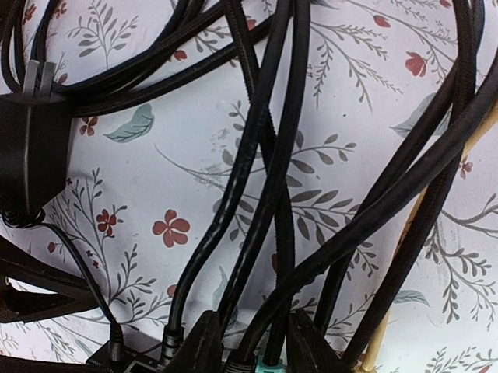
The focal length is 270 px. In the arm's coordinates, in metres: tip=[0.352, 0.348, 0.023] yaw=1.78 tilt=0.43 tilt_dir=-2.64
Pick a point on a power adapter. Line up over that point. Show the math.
Power adapter: at (35, 114)
Spot straight below the gripper: (253, 320)
Offset right in the image: about -0.086 m
Offset up in the image: about 0.084 m
Image right, in the arm's axes = (cos(yaw), sin(yaw)) = (cos(1.78), sin(1.78)) = (-0.208, 0.978)
Image up, in the arm's axes = (-sin(yaw), cos(yaw)) = (-0.978, -0.208)
Move = offset right * image right + offset up * image up = -0.086 * (-0.208, 0.978) + 0.084 * (-0.978, -0.208) = (-0.064, -0.102) m
New position = tip + move = (0.352, 0.348) + (-0.064, -0.102) = (0.288, 0.246) m
Length of the move = sqrt((-0.064)^2 + (-0.102)^2) = 0.120 m
Lined up already (within 0.02 m)? 0.120 >= 0.02, so no
